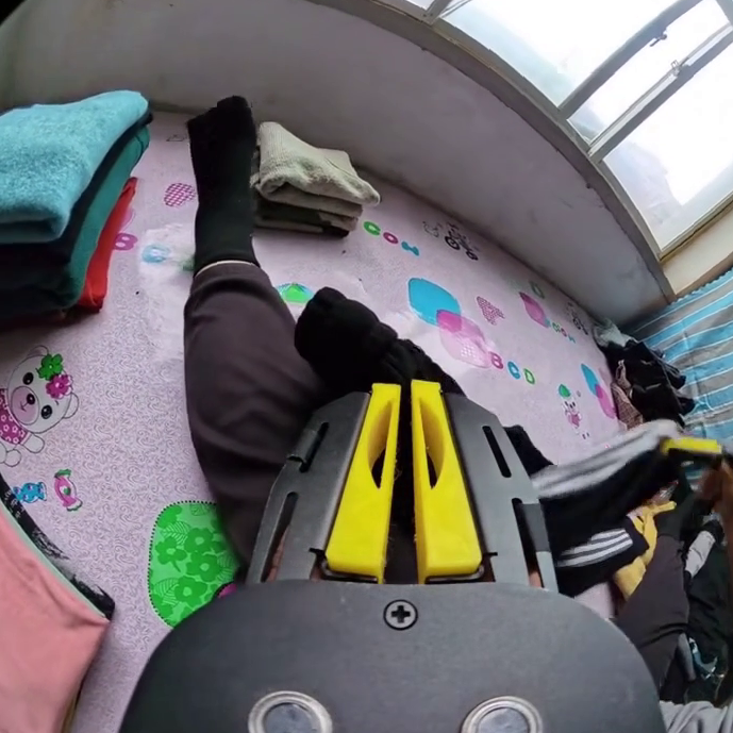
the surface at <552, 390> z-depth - 84 centimetres
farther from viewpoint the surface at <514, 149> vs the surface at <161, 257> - the surface at <514, 149>
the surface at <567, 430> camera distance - 78 centimetres
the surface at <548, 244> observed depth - 119 centimetres
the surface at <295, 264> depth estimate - 59 centimetres
